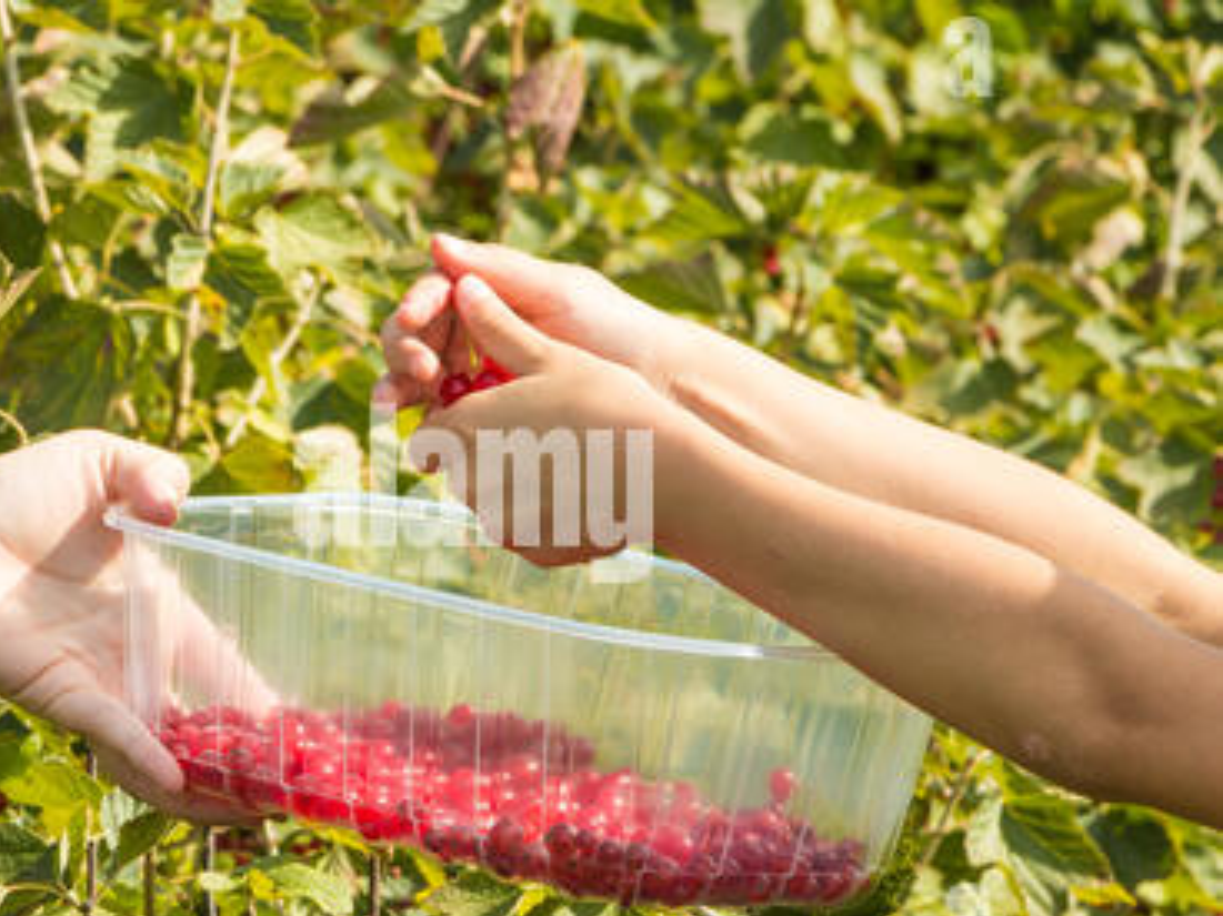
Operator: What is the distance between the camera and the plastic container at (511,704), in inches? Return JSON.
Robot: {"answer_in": 29.5}
